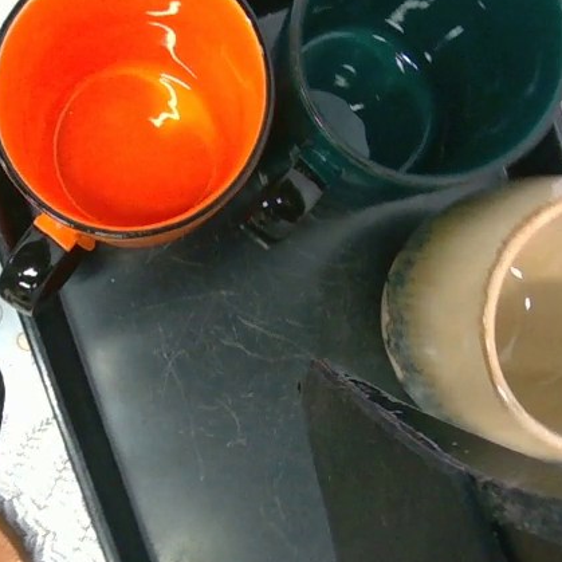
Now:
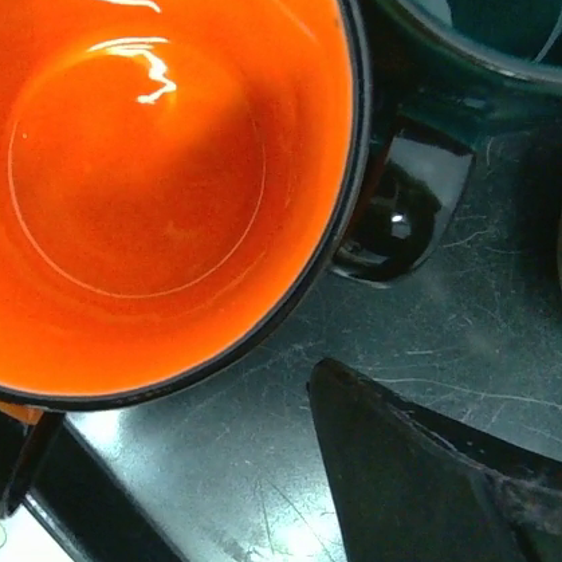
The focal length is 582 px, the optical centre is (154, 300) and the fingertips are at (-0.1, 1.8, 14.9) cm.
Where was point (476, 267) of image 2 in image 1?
[343, 283]
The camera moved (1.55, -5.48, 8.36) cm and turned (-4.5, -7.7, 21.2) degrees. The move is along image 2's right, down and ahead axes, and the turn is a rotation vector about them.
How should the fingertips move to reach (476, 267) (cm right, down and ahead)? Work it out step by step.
In image 1: (343, 283)
Lens distortion: small
Without the rotation = (343, 283) rotated by (4.5, 7.7, -21.2) degrees = (405, 149)
Shift in y = 149 − 267 = -118 px
Pixels from centre = 149 − 300 = -151 px
Depth = (focal length × move down − pixels from centre × move ahead) / shift = (582 × (-5.48) − (-151) × 8.36) / (-118) = (-3189.36 − (-1262.36)) / (-118) = -1927 / (-118) = 16.3 cm
Right of the camera = (x − centre x) × depth / focal length = (476 − 154) × 16.3 / 582 = 9.0 cm
Down from the camera = (y − centre y) × depth / focal length = (267 − 300) × 16.3 / 582 = -0.9 cm
Offset = (right, down, depth) − fingertips = (9.0, -0.9, 16.3) − (-0.1, 1.8, 14.9) = (9.1, -2.7, 1.4) cm
If I closed now, would that point be between the fingertips? no
